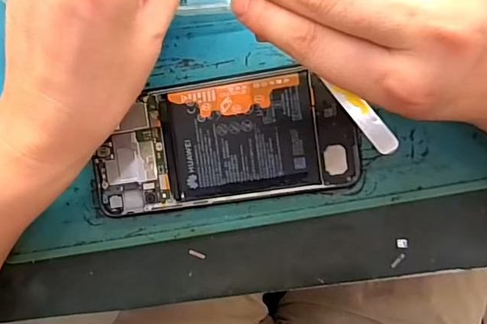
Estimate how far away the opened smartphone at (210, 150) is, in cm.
26.9
